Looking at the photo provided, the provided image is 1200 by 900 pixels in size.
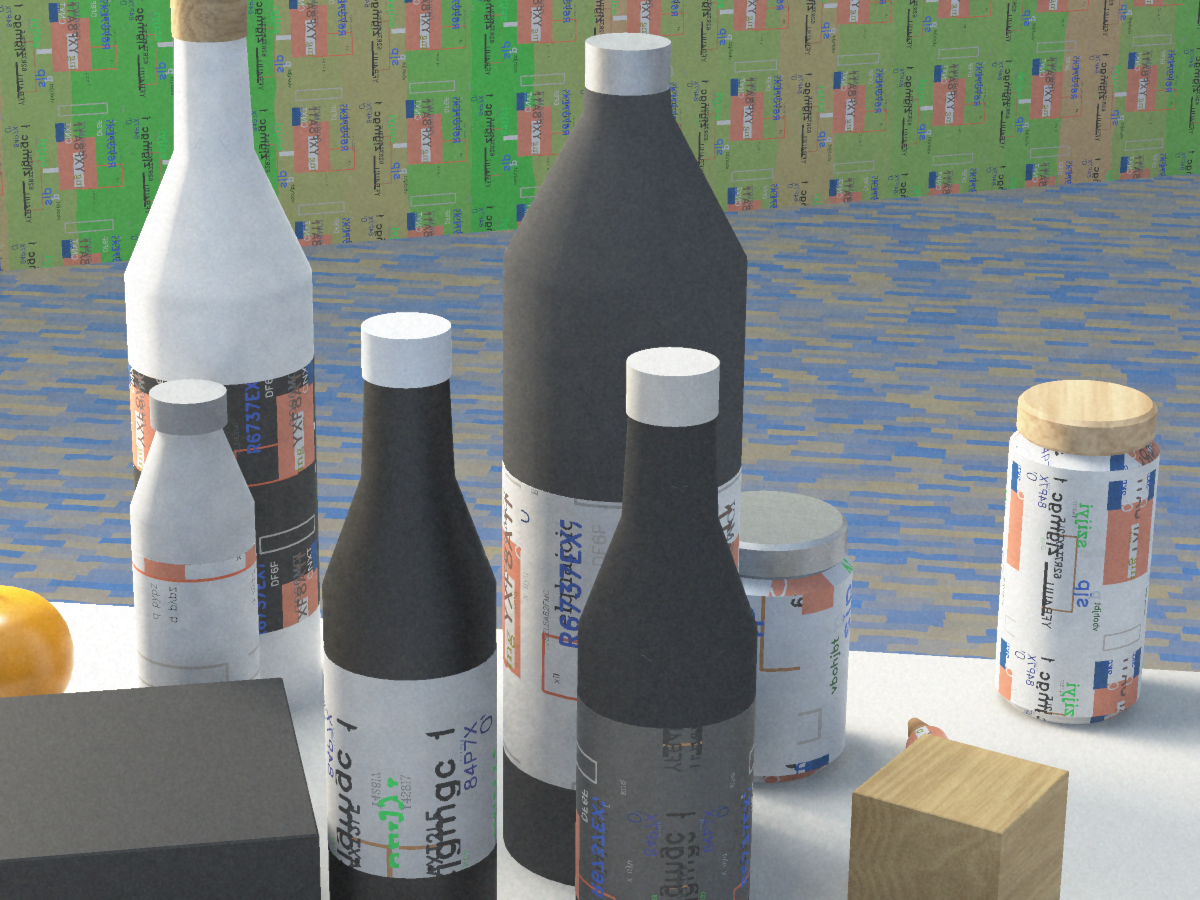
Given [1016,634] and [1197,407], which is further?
[1197,407]

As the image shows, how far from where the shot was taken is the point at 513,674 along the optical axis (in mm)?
1065

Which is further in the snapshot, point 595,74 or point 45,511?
point 45,511

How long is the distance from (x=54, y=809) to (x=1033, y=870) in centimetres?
34.8

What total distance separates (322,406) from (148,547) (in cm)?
243.3

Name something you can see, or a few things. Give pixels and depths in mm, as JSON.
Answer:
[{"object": "jar", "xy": [1077, 551], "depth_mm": 1176}]

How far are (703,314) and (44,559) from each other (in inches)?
85.26

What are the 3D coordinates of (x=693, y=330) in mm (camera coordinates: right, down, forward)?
(33, -42, 1000)

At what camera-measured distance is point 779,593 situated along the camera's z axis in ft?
3.674

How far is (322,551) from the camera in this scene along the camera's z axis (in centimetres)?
309.7

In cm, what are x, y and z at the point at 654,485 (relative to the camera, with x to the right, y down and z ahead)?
(1.8, 1.1, 92.2)

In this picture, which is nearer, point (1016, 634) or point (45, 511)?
point (1016, 634)

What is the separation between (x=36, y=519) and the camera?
3176 mm

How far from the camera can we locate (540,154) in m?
4.299

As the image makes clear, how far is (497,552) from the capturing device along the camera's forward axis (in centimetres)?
309.9

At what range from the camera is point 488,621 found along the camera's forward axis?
38.56 inches

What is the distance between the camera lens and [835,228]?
434.9 cm

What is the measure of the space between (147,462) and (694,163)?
261 millimetres
